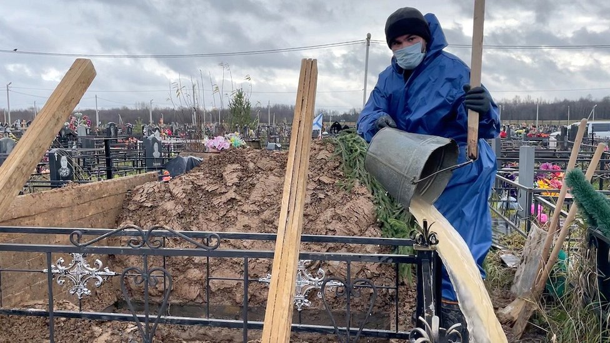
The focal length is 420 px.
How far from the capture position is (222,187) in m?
5.56

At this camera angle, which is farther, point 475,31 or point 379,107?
point 379,107

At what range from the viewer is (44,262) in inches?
163

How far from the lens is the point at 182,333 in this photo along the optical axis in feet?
15.6

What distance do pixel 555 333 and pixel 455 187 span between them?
1.56 metres

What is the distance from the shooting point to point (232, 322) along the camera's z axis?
7.48 feet

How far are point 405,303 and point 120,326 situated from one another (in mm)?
2825

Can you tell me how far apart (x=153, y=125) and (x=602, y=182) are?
1060 inches

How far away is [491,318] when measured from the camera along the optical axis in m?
1.86

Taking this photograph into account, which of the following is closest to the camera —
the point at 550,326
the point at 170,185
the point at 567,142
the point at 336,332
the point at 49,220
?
the point at 336,332

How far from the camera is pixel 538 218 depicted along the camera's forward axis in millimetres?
4441

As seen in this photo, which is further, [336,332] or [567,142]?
[567,142]

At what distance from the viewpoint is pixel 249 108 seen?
13.9 m

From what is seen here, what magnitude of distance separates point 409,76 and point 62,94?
1874 millimetres

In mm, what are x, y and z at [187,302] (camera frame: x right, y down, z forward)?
(-1339, 1492, 4824)

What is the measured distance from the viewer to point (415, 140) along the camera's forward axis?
1876 millimetres

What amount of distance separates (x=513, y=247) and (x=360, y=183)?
1901 millimetres

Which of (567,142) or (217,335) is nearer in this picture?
(217,335)

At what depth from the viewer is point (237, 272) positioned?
4.79 m

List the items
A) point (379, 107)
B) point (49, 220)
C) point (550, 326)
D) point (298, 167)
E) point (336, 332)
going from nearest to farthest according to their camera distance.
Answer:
1. point (298, 167)
2. point (336, 332)
3. point (379, 107)
4. point (550, 326)
5. point (49, 220)

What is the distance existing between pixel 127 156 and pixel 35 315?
8266 millimetres

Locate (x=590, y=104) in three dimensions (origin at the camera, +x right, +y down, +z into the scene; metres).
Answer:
(37.65, -8.91, 55.72)

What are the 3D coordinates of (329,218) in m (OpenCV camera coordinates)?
(0.28, 0.54, 4.84)
